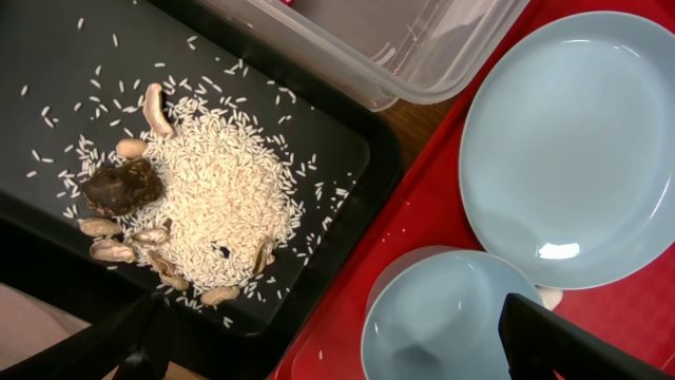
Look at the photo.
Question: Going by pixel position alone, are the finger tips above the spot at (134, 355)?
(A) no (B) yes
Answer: B

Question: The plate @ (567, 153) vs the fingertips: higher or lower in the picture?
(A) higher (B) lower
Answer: A

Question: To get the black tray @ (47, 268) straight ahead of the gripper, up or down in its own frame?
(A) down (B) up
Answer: A

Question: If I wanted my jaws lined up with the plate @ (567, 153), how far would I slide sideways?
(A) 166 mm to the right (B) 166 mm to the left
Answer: A

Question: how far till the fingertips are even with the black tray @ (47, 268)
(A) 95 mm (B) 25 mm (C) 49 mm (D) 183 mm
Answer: A

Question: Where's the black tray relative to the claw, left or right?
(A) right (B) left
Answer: B

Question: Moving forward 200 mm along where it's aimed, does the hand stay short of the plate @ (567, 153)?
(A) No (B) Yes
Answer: A

